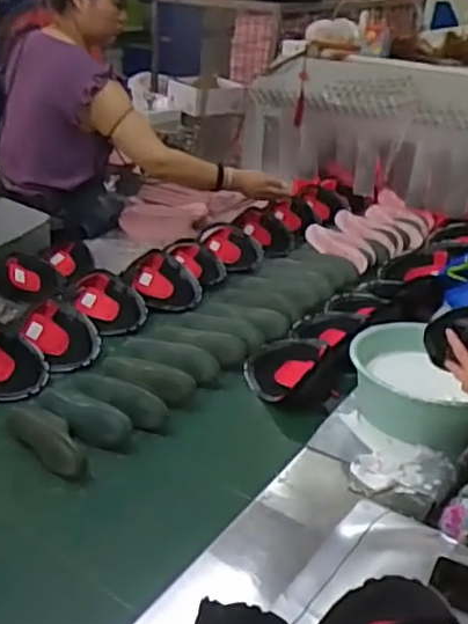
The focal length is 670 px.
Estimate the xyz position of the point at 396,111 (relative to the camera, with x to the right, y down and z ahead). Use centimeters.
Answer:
(53.2, -64.7, 239.8)

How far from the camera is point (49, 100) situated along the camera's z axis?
1.86 metres

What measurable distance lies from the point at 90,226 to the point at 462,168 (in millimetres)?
1244

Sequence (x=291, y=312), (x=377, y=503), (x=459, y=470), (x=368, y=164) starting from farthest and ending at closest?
(x=368, y=164) > (x=291, y=312) > (x=459, y=470) > (x=377, y=503)

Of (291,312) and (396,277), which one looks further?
(396,277)

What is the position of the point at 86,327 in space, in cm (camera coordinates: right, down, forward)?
(-33.4, 3.6, 149.7)

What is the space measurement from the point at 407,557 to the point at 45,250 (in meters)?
1.18

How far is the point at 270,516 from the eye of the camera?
1.04m

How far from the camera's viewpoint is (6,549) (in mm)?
972

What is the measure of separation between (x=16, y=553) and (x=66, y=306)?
68.6 cm

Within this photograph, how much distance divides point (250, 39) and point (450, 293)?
1.46 meters

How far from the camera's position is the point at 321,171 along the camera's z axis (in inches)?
103.28

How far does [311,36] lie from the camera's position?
254.7cm

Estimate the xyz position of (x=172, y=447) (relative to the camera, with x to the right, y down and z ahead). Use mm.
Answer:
(-122, 267, 1281)

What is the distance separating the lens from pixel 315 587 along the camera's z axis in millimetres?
924

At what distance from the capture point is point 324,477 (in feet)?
3.81

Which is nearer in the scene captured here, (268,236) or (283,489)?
(283,489)

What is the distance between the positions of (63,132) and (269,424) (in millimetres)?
1076

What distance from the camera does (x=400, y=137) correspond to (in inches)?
95.03

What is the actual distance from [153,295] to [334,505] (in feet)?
2.84

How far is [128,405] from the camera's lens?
1.28 metres

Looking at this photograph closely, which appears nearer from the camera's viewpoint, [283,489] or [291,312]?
[283,489]

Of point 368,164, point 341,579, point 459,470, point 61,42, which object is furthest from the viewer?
point 368,164
